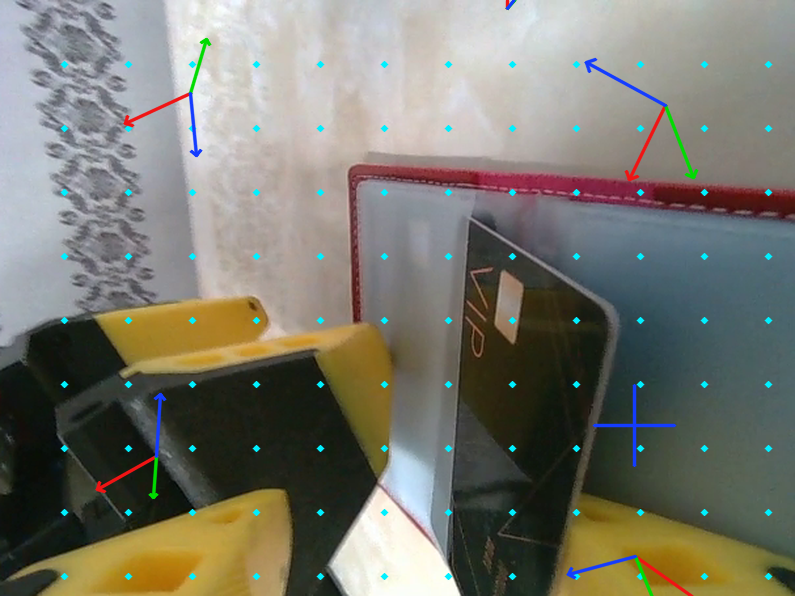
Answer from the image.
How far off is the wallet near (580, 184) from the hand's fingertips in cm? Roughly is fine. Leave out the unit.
7
